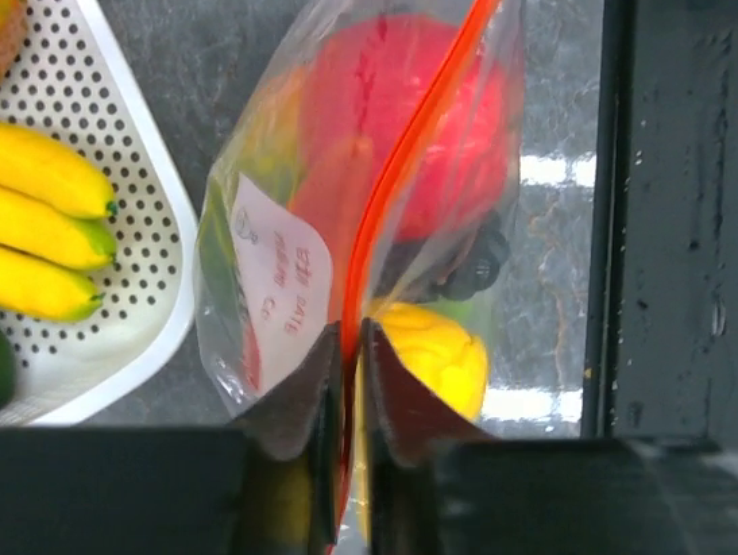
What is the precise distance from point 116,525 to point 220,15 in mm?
378

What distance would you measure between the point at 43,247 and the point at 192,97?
5.24 inches

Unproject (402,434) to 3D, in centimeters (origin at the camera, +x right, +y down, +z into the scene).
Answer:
(0.5, 2.2, 7.5)

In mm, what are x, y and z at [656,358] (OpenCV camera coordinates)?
(189, 53, 350)

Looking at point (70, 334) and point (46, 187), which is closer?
point (46, 187)

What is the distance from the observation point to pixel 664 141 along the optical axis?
34.7 cm

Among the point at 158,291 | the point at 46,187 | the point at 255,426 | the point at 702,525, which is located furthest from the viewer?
the point at 158,291

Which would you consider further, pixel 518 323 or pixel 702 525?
pixel 518 323

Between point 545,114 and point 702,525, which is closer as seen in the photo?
point 702,525

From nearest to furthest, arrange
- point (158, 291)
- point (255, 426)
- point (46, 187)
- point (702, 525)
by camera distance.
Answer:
point (702, 525) < point (255, 426) < point (46, 187) < point (158, 291)

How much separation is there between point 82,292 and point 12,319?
0.098 m

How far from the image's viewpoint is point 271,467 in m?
0.041

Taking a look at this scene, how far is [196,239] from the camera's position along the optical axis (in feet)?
0.862

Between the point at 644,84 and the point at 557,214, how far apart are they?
0.103 meters

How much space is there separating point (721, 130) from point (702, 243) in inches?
2.96

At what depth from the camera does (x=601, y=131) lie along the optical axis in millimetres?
350

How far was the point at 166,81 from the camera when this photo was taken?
34.7 cm

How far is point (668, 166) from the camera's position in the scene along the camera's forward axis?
0.348 metres

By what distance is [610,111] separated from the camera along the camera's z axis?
0.351 meters

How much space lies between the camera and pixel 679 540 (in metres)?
0.030

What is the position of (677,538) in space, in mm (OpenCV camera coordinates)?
(18, 15, 30)

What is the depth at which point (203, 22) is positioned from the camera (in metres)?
0.346
